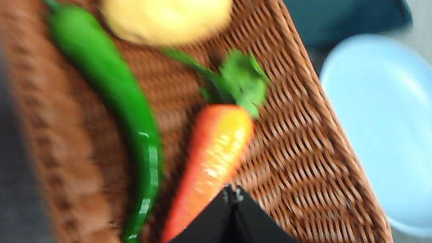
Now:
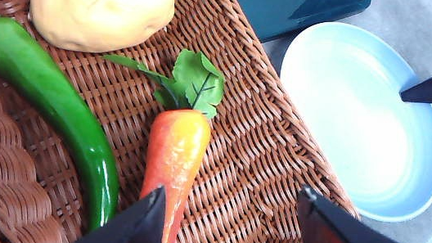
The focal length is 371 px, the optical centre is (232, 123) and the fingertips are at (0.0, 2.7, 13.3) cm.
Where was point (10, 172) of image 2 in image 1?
[73, 146]
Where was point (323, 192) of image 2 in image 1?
[355, 198]
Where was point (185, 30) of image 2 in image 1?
[234, 32]
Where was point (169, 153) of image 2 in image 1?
[212, 144]
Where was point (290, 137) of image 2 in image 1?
[326, 141]
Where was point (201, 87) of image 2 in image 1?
[246, 87]
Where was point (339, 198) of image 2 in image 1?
[371, 204]
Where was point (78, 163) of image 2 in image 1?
[130, 145]
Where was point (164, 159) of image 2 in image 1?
[207, 149]
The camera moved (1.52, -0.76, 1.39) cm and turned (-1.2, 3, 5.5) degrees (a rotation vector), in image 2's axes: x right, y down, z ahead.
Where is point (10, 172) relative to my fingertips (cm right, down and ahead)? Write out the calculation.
Same point in image 1: (73, 146)
Lens distortion: small
With the camera's turn undone = (73, 146) rotated by (1.2, -3, -5.5) degrees = (52, 155)
Parallax in x = 52 - 10 = 42 px
Pixels from centre = 52 - 232 = -180 px
Depth = (focal length * move right - pixels from centre * move ahead) / parallax = (371 * 1.52 - (-180) * 1.39) / 42 = (563.92 - (-250.2)) / 42 = 814.12 / 42 = 19.4 cm
Right of the camera = (x - centre x) * depth / focal length = (10 - 232) * 19.4 / 371 = -11.6 cm
Down from the camera = (y - centre y) * depth / focal length = (172 - 123) * 19.4 / 371 = 2.6 cm
From the fingertips = (right, down, depth) - fingertips = (-11.6, 2.6, 19.4) - (0.0, 2.7, 13.3) = (-11.6, -0.1, 6.1) cm
Between the fingers? no
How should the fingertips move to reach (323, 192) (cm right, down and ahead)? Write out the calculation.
Same point in image 1: (355, 198)
Lens distortion: small
With the camera's turn undone = (355, 198) rotated by (1.2, -3, -5.5) degrees = (339, 178)
Parallax in x = 339 - 323 = 16 px
Pixels from centre = 339 - 232 = 107 px
Depth = (focal length * move right - pixels from centre * move ahead) / parallax = (371 * 1.52 - 107 * 1.39) / 16 = (563.92 - 148.73) / 16 = 415.19 / 16 = 25.9 cm
Right of the camera = (x - centre x) * depth / focal length = (323 - 232) * 25.9 / 371 = 6.4 cm
Down from the camera = (y - centre y) * depth / focal length = (192 - 123) * 25.9 / 371 = 4.8 cm
From the fingertips = (right, down, depth) - fingertips = (6.4, 4.8, 25.9) - (0.0, 2.7, 13.3) = (6.4, 2.1, 12.6) cm
Between the fingers? no
